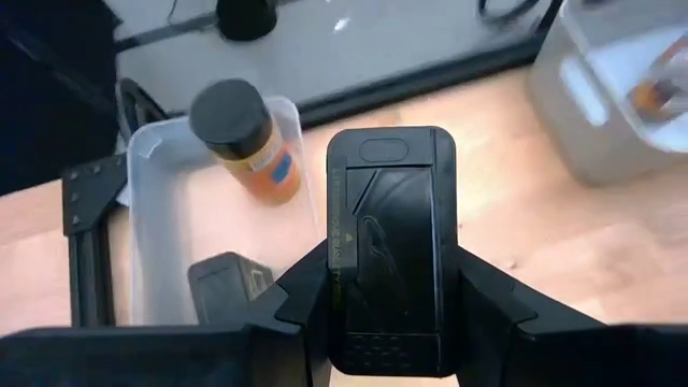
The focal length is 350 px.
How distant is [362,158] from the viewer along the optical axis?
8.3 cm

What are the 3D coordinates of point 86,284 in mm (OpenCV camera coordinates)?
(-203, 68, 269)

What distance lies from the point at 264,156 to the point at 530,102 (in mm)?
245

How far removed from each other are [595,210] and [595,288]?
0.207 feet

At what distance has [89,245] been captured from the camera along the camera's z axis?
0.28m

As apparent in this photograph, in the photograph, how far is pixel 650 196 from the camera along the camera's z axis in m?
0.28

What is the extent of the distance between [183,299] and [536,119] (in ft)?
1.10

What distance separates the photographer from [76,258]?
273 mm

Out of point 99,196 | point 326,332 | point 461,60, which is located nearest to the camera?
point 326,332

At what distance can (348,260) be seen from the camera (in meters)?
0.08

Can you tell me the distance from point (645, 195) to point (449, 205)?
300mm

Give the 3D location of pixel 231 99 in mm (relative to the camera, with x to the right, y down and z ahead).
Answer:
(-67, -57, 203)

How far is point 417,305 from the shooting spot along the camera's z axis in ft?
0.25

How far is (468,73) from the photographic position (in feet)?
1.02

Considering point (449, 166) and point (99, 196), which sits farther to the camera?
point (99, 196)

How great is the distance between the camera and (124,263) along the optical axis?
28.7 centimetres

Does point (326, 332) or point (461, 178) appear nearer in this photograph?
point (326, 332)
